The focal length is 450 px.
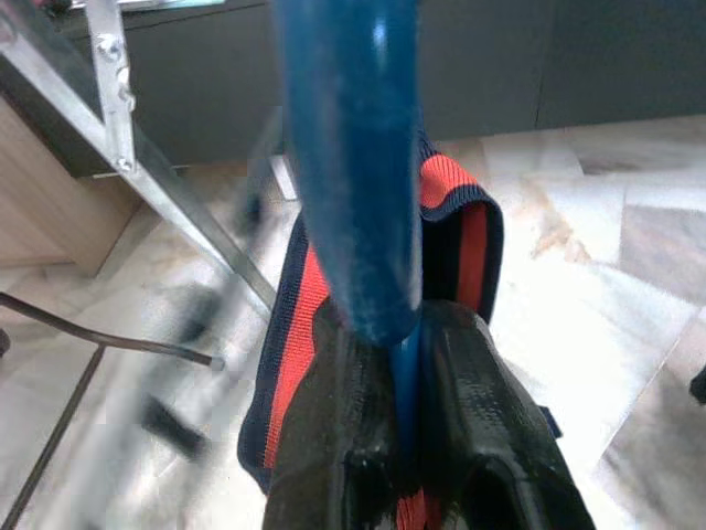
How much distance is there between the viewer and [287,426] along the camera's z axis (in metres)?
0.065

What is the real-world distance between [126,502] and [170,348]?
0.952 ft

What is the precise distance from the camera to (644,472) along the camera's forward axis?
27.58 inches

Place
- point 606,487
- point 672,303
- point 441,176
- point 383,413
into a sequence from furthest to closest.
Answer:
point 672,303 → point 606,487 → point 441,176 → point 383,413

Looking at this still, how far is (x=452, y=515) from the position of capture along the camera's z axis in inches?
2.41

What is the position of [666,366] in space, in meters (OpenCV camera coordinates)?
(0.562, 0.179, 0.796)

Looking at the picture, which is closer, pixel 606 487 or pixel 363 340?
pixel 363 340

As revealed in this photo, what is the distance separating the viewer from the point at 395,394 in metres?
0.071

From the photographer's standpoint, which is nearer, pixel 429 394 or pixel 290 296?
pixel 429 394

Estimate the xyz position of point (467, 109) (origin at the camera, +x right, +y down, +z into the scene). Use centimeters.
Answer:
(23.2, -32.1, 91.7)

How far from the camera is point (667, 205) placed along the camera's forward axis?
101.1cm

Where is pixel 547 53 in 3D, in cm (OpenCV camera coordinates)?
(35.8, -39.3, 81.9)

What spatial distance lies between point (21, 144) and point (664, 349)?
148.1 cm

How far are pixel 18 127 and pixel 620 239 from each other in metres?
1.433

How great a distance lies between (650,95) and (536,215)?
1.096ft

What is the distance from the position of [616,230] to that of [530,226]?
184 mm

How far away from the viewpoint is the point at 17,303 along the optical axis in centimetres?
83.0

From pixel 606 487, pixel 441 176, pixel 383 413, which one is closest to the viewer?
pixel 383 413

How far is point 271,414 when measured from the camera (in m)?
0.112

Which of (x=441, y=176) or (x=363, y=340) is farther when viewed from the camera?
(x=441, y=176)

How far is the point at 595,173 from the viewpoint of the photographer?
44.25 inches

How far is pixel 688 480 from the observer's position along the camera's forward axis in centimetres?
68.1

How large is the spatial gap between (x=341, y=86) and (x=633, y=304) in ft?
3.289
